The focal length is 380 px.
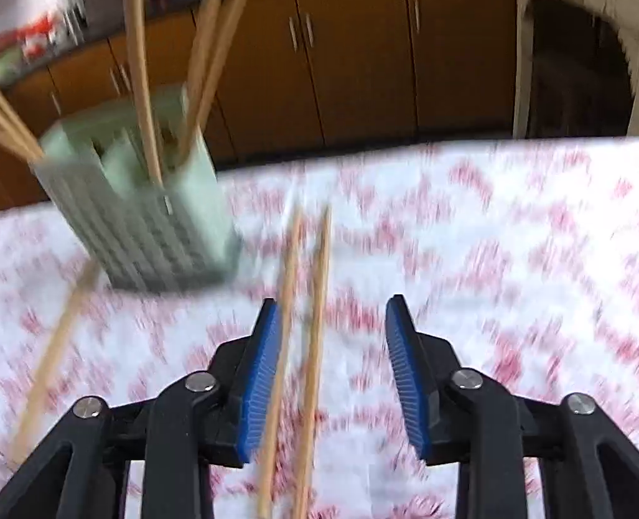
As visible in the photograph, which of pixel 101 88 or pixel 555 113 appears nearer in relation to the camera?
pixel 555 113

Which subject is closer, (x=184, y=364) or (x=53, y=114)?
(x=184, y=364)

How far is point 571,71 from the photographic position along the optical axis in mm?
844

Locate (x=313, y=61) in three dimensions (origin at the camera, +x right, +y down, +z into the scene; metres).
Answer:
(-0.027, -0.694, 1.230)

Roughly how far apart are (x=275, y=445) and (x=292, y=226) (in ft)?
0.613

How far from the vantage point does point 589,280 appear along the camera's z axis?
0.236 meters

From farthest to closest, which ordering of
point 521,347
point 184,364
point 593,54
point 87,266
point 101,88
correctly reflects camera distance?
1. point 101,88
2. point 593,54
3. point 87,266
4. point 184,364
5. point 521,347

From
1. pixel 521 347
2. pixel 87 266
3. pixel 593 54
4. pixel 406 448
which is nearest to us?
pixel 406 448

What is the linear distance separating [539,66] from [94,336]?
1268 millimetres

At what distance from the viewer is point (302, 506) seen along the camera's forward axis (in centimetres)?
17.8

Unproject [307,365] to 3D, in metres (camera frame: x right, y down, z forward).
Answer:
(-0.008, 0.069, 0.241)

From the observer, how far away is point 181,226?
24.2 centimetres

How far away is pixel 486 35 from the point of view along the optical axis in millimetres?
1102

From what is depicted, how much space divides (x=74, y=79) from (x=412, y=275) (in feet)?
5.397

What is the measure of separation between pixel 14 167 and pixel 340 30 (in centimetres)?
165.8

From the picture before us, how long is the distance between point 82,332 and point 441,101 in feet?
4.605

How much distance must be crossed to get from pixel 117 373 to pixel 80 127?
0.190 metres

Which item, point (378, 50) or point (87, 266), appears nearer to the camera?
point (87, 266)

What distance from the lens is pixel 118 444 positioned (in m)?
0.068

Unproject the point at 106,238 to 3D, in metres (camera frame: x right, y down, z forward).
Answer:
(-0.154, -0.011, 0.247)

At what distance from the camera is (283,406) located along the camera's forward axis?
0.733 feet

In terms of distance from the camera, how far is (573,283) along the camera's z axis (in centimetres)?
23.8

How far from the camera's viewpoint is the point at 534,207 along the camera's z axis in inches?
11.66
